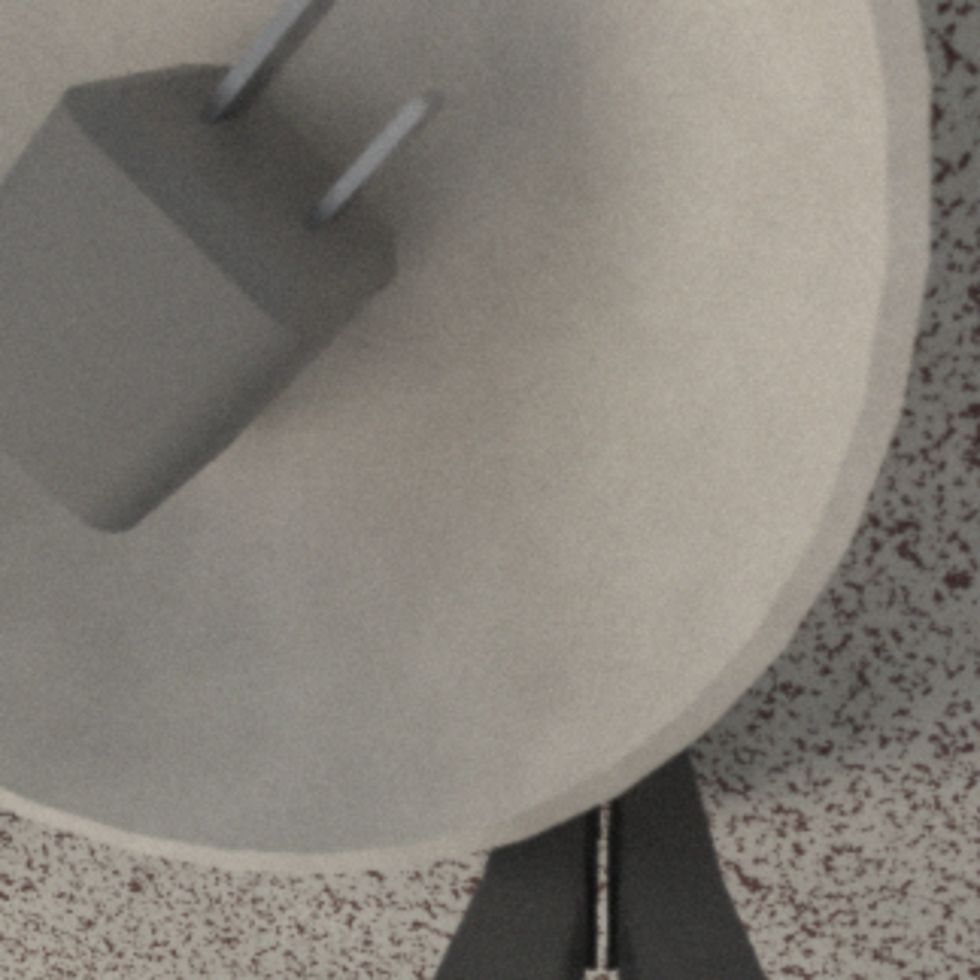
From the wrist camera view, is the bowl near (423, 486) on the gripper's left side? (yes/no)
yes
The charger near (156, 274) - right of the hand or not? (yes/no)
no
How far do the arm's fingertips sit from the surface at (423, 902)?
4.3 centimetres.
